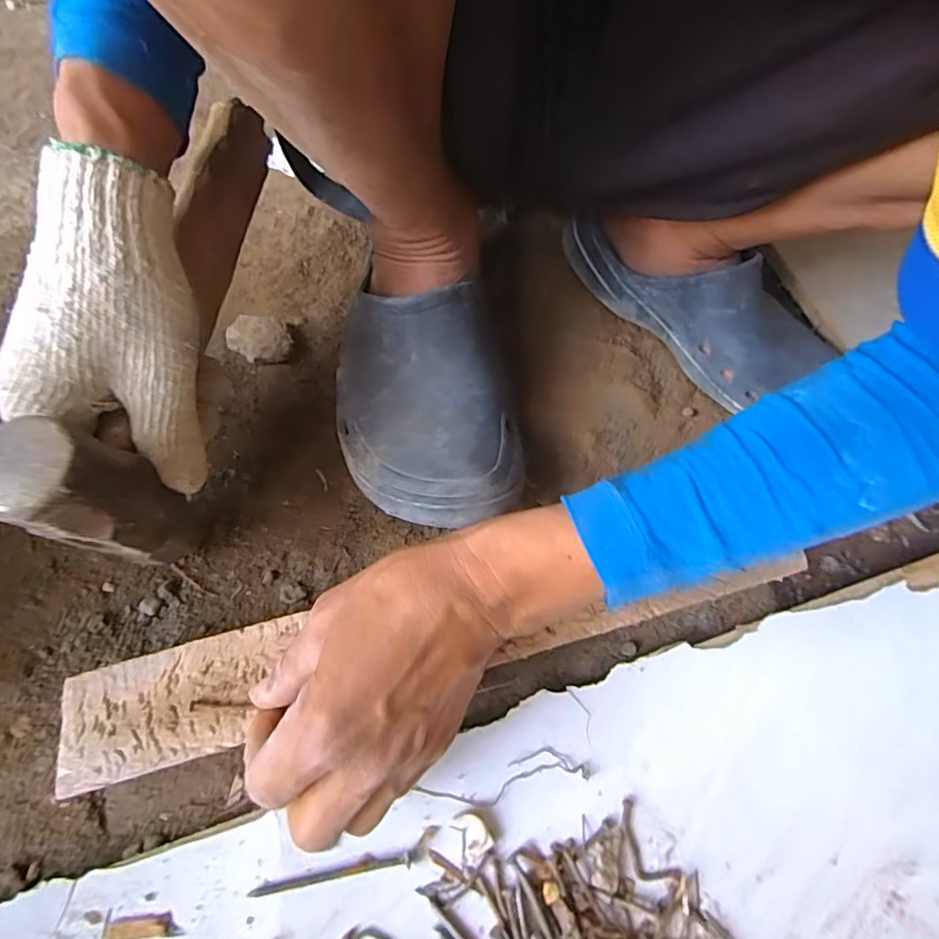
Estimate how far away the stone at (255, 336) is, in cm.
40.3
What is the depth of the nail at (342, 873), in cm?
26.3
